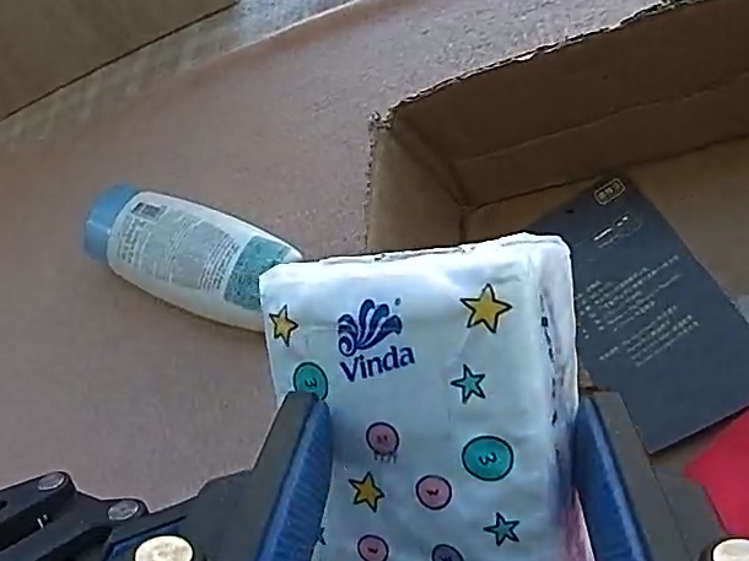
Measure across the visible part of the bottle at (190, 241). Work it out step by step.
True size ≈ 4.6 cm
Opposite edges: (164, 299), (207, 207)
Size in pixels = √((207 − 164)² + (299 − 207)²) = 102 px
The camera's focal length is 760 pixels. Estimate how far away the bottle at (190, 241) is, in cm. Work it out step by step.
Depth = focal length × true size / size in pixels = 760 × 4.6 / 102 = 34.3 cm
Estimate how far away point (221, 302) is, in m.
0.305
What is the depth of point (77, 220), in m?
0.422
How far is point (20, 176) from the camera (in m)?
0.490
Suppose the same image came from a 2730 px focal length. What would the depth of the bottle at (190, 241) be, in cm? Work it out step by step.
Depth = focal length × true size / size in pixels = 2730 × 4.6 / 102 = 123.1 cm
